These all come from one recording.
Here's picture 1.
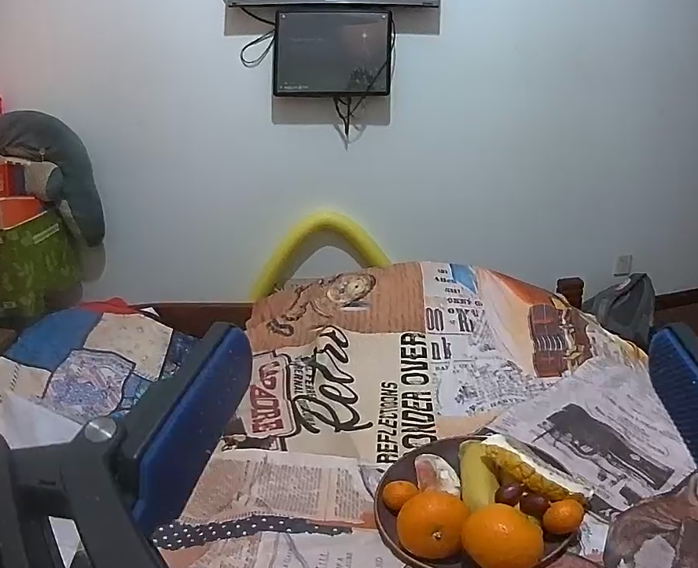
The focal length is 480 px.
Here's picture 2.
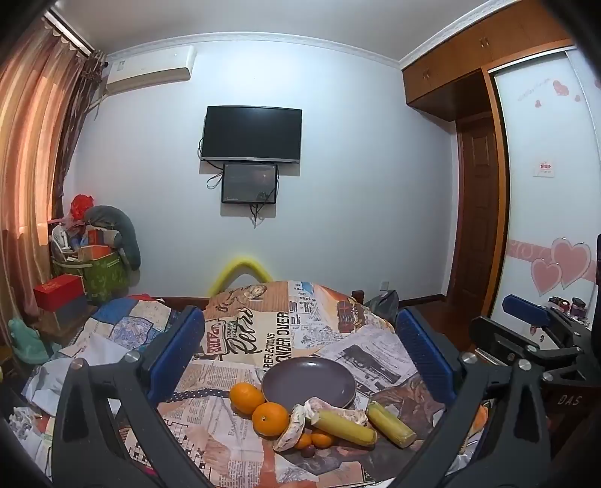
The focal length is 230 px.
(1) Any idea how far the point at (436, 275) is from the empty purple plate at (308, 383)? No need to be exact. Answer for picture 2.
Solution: 232 cm
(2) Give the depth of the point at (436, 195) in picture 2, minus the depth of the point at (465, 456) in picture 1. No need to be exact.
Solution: 157 cm
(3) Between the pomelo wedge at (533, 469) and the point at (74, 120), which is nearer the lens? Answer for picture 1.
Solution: the pomelo wedge at (533, 469)
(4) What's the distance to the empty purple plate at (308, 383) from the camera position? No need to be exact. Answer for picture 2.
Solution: 43 cm
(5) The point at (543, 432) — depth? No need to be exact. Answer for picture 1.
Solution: 52 cm
